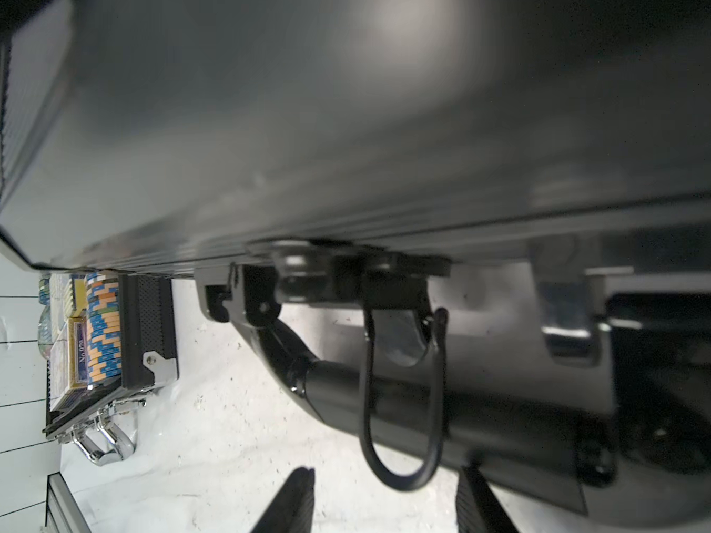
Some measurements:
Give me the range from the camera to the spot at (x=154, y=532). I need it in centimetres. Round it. 29
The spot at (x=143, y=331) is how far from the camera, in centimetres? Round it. 27
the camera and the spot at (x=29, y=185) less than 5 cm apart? No
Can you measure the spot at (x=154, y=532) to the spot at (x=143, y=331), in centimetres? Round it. 15
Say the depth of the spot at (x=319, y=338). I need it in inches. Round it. 6
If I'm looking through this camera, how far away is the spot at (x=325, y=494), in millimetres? 153
